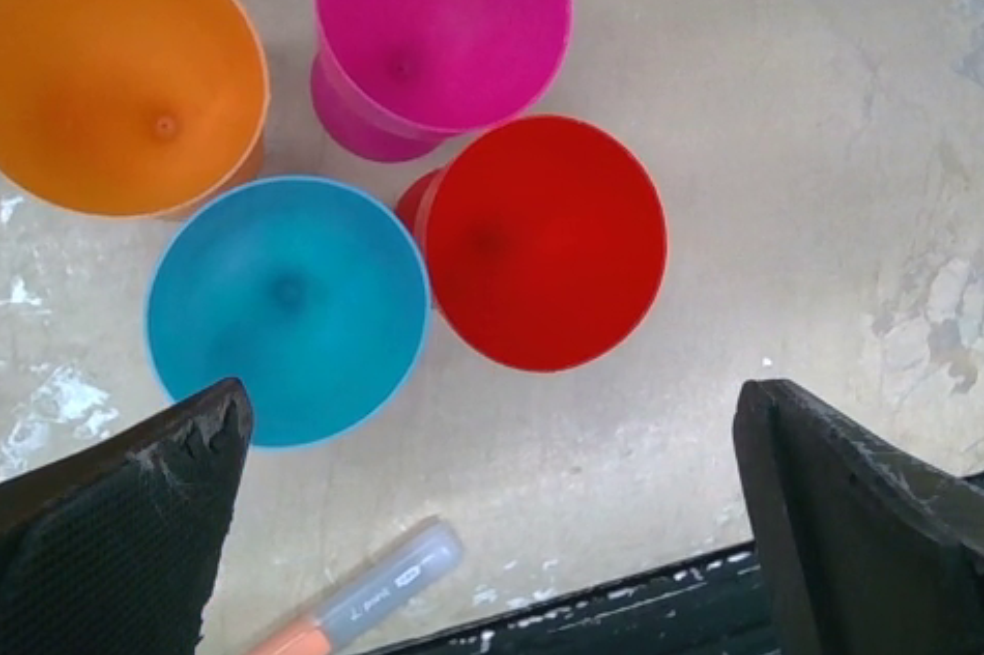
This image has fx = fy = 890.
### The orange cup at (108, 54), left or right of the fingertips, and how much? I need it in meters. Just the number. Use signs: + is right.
-0.152

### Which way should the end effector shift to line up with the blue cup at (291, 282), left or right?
left

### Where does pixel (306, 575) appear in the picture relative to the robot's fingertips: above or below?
below

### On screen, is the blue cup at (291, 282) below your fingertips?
no

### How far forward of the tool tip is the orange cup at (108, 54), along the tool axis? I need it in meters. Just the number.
0.180

